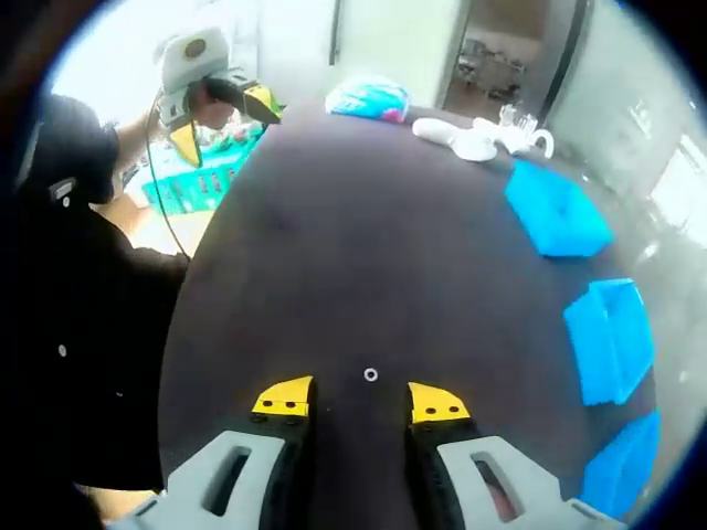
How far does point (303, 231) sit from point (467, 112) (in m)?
1.610

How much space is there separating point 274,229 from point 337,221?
0.189 feet

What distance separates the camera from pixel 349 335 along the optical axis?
6.08 inches

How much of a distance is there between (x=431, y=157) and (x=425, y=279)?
0.203 metres

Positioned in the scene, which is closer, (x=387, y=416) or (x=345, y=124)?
(x=387, y=416)

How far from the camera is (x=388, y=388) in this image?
13.8 cm

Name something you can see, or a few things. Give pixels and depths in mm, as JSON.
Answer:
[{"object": "washer", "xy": [370, 374], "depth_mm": 142}, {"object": "dark table", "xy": [365, 243], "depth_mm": 197}]

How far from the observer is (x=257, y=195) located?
21.8 cm

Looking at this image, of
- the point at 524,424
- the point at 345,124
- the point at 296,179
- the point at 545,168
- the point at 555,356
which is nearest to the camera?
the point at 524,424

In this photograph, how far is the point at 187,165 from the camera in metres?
0.947

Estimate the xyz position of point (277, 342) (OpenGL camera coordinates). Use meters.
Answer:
(-0.060, -0.047, -0.146)

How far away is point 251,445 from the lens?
4.8 cm

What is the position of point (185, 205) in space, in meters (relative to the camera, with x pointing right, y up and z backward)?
(-1.150, 0.423, -1.111)

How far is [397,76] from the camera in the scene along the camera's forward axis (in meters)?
1.083

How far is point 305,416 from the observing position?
0.070m

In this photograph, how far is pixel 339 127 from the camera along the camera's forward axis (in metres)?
0.316

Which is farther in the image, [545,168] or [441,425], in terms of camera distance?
[545,168]

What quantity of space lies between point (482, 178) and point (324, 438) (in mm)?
343
